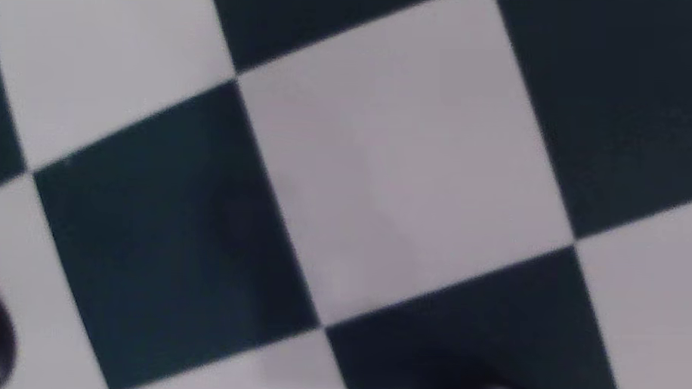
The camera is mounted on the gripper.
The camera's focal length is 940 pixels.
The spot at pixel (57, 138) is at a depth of 13.8 centimetres.
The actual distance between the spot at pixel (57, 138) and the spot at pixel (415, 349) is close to 6.4 centimetres.
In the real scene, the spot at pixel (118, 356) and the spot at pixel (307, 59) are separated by 5.4 centimetres, point to point.
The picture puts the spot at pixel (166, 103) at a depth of 13.4 centimetres.
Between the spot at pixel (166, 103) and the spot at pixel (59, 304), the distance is 3.7 centimetres.
